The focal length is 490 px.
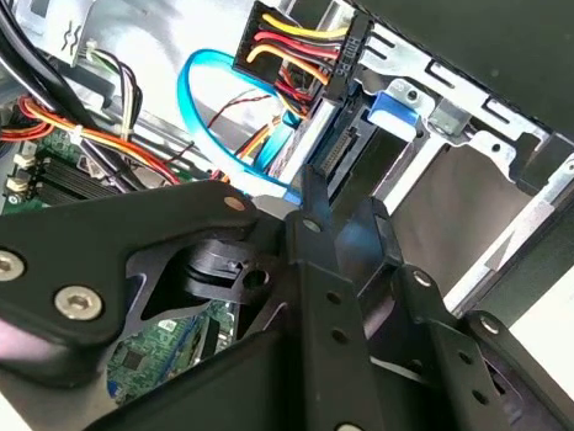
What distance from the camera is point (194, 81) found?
0.322 metres

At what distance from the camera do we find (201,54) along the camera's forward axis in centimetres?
19.6

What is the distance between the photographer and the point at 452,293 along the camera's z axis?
18.8cm

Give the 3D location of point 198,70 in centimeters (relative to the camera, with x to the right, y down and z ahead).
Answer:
(-5.6, -9.2, 31.8)

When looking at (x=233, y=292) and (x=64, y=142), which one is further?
(x=64, y=142)

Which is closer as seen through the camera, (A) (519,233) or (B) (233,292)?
(B) (233,292)

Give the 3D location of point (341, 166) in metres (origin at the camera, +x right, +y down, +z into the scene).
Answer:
(0.021, -0.018, 0.183)

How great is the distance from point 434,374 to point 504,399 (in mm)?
26

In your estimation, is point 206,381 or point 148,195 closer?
point 206,381

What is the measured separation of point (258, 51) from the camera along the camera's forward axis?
15.6 cm

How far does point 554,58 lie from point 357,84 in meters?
0.062

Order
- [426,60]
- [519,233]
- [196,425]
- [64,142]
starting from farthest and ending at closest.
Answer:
1. [64,142]
2. [519,233]
3. [426,60]
4. [196,425]

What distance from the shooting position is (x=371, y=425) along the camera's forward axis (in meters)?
0.067

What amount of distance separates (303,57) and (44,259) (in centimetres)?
9.5

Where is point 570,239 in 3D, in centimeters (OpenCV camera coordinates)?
(9.9, 0.8, 16.6)

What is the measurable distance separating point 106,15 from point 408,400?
30.3 centimetres

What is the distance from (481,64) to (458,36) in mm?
11

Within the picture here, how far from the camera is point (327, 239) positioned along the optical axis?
4.60 inches

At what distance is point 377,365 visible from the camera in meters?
0.091

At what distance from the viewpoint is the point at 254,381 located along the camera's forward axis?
75 mm

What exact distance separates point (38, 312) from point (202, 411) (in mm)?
26

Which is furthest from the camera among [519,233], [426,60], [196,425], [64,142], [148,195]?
[64,142]

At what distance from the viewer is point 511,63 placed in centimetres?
14.1
